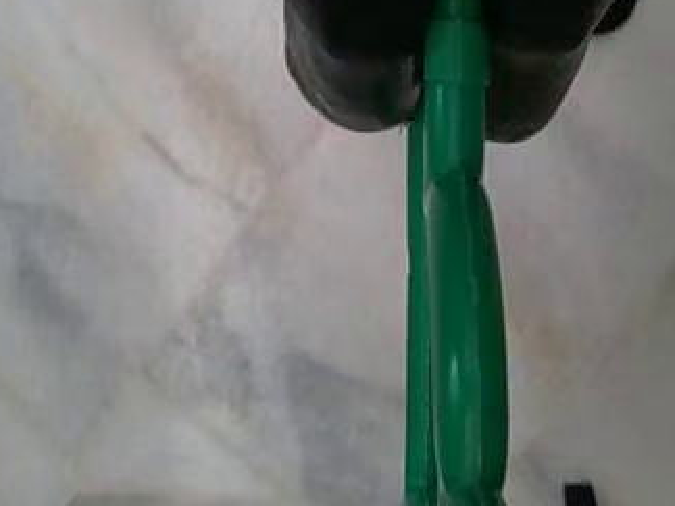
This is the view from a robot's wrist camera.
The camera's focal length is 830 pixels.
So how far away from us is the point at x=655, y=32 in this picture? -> Roughly 0.554 m.
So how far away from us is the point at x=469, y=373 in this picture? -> Roughly 0.064 m.
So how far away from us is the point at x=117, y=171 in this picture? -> Roughly 0.622 m.
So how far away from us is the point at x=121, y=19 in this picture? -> Roughly 0.604 m.
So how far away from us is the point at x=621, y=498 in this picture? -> Roughly 0.601 m.
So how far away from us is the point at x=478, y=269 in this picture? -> Roughly 0.064 m.
